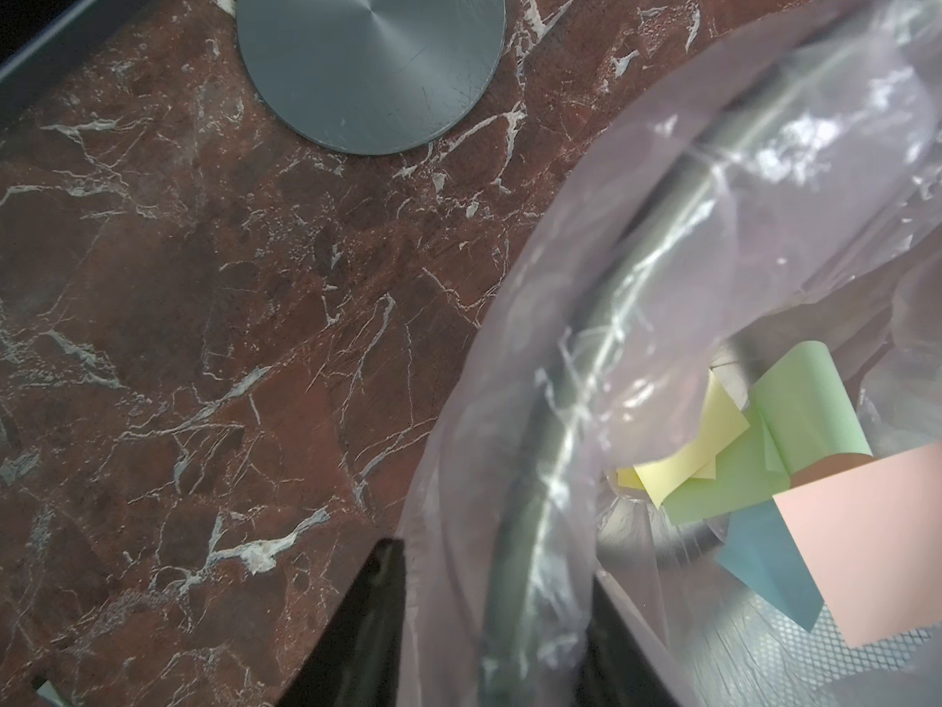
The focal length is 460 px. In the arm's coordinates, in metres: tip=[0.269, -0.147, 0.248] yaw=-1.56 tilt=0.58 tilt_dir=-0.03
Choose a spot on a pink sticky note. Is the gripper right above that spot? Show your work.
Pink sticky note: pixel (916, 546)
Where the gripper would land: (473, 555)
Offset right in the image ≈ 0.171 m
Offset up in the image ≈ -0.031 m
Image right, in the arm's axes = (cos(yaw), sin(yaw)) = (cos(-1.56), sin(-1.56)) = (0.011, -1.000)
Image up, in the arm's axes = (-sin(yaw), cos(yaw)) = (1.000, 0.011)
Move = offset right × image right + offset up × image up = 0.171 × (0.011, -1.000) + (-0.031) × (1.000, 0.011) = (-0.029, -0.171) m
Target = tip + move = (0.269, -0.147) + (-0.029, -0.171) = (0.240, -0.318) m
Distance to move = √((-0.029)² + (-0.171)²) = 0.173 m
Lined up (within 0.02 m)? 0.173 ≥ 0.02, so no
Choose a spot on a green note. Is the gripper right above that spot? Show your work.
Green note: pixel (798, 396)
Where the gripper would land: (473, 555)
Offset right in the image ≈ 0.159 m
Offset up in the image ≈ 0.019 m
Image right, in the arm's axes = (cos(yaw), sin(yaw)) = (cos(-1.56), sin(-1.56)) = (0.011, -1.000)
Image up, in the arm's axes = (-sin(yaw), cos(yaw)) = (1.000, 0.011)
Move = offset right × image right + offset up × image up = 0.159 × (0.011, -1.000) + 0.019 × (1.000, 0.011) = (0.021, -0.159) m
Target = tip + move = (0.269, -0.147) + (0.021, -0.159) = (0.290, -0.306) m
Distance to move = √(0.021² + (-0.159)²) = 0.160 m
Lined up (within 0.02 m)? 0.160 ≥ 0.02, so no
